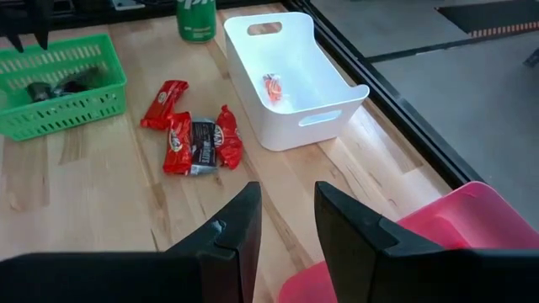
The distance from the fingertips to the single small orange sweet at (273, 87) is 30.9 cm.
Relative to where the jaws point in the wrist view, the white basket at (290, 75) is 1.1 cm up.
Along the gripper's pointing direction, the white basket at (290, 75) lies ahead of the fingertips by 36.3 cm.
